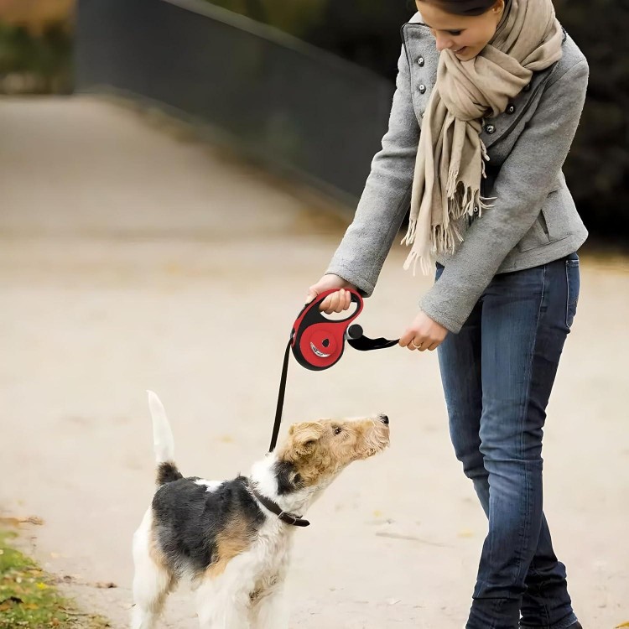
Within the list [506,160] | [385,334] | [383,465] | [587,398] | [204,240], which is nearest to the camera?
[506,160]

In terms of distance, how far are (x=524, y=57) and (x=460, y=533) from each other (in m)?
4.52

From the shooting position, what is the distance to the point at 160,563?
7.09 meters

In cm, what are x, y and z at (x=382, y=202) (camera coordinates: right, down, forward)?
(22, -35, 689)

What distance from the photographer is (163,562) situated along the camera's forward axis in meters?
7.08

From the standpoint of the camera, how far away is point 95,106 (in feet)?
127

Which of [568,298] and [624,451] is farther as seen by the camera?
[624,451]

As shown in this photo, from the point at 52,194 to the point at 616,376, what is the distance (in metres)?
14.5

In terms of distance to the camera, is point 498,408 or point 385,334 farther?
point 385,334

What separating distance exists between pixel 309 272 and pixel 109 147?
10806mm

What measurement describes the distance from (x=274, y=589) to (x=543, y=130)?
6.05 feet

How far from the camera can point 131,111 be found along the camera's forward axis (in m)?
38.1

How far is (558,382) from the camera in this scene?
1585cm

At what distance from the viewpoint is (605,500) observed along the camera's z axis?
440 inches

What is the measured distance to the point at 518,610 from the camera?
22.0ft

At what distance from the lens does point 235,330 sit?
1834 cm

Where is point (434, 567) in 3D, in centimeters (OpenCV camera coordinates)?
(52, 108, 936)

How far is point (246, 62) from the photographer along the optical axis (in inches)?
1267

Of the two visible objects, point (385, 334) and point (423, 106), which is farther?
point (385, 334)

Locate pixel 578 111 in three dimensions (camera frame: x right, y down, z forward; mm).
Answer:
(746, -575, 6180)

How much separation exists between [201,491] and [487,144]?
170 cm

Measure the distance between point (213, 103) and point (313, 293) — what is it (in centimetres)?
2697

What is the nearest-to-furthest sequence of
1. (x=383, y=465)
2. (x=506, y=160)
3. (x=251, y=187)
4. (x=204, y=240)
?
1. (x=506, y=160)
2. (x=383, y=465)
3. (x=204, y=240)
4. (x=251, y=187)
